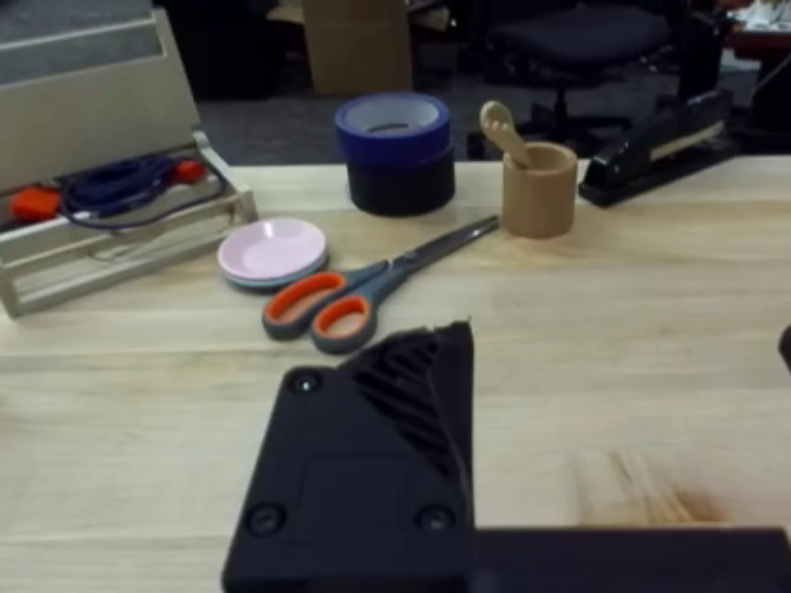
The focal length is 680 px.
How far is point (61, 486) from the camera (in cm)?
36.0
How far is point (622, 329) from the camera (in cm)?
45.7
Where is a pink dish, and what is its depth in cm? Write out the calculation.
Position in the image: (273, 246)
Endpoints: (220, 248), (324, 248)
Size in the image = 324 - 220 = 104 px
Physical size ≈ 7.7 cm
Depth = focal length · physical size / size in the image = 680 · 7.7 / 104 = 50.3 cm
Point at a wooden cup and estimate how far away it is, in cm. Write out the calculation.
Position in the image: (540, 186)
Endpoints: (539, 143), (539, 237)
Size in the image = 237 - 143 = 94 px
Physical size ≈ 7.7 cm
Depth = focal length · physical size / size in the image = 680 · 7.7 / 94 = 55.7 cm
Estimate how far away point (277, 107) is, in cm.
302.7
